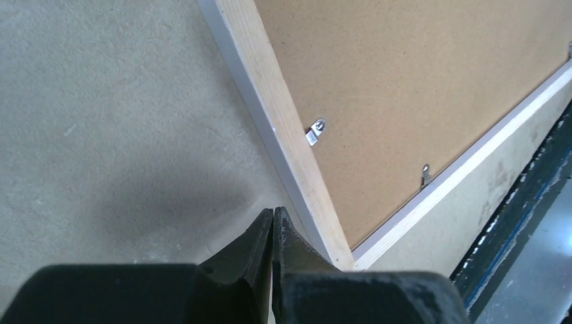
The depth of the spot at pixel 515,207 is 352mm.
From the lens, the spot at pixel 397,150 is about 198mm away.
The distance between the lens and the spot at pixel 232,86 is 137mm.
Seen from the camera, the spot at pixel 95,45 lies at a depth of 106mm.
